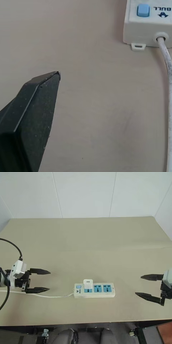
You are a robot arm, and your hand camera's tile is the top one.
required jaw opening for the small blue switch at pixel (143, 10) - 0.012 m.
